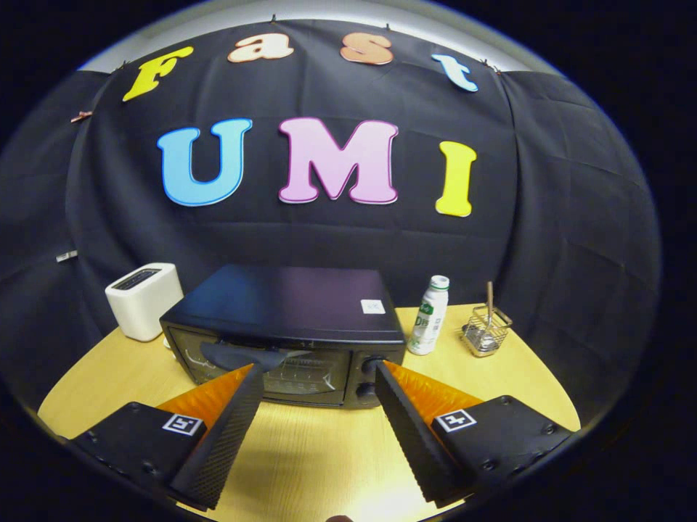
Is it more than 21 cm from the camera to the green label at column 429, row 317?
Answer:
yes
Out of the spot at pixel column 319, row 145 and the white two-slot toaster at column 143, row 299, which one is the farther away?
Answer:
the spot at pixel column 319, row 145
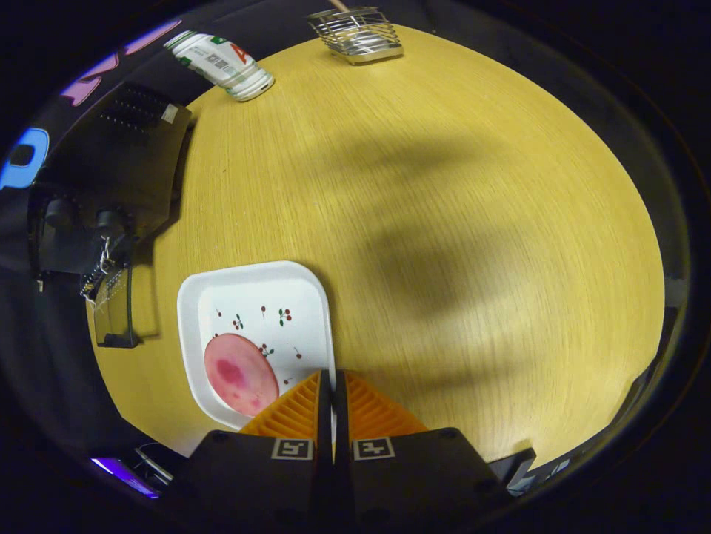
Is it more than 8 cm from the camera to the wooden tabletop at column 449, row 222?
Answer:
yes
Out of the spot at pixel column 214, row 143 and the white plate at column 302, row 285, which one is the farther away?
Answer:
the spot at pixel column 214, row 143
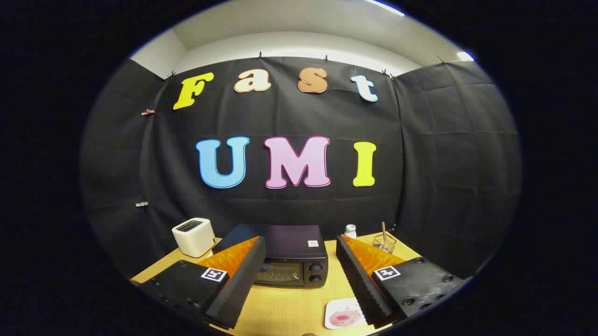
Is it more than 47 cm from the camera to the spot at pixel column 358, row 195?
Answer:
yes
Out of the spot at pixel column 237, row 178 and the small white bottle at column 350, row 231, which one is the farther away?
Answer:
the spot at pixel column 237, row 178
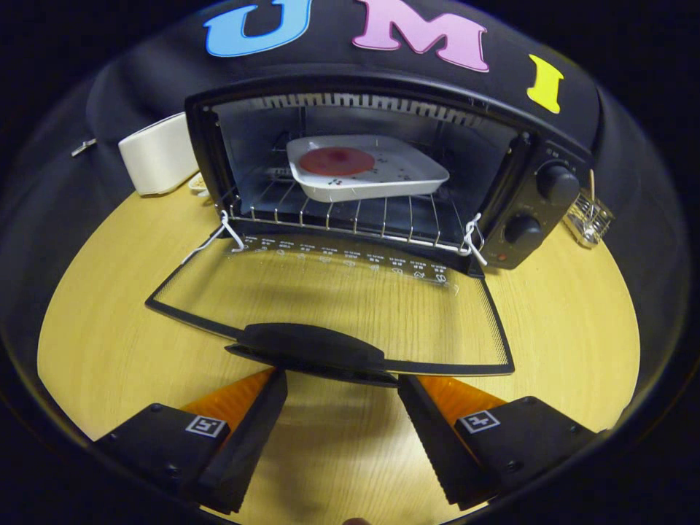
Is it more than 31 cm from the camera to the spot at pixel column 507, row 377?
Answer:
no
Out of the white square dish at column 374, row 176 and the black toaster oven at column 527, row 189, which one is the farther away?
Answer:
the white square dish
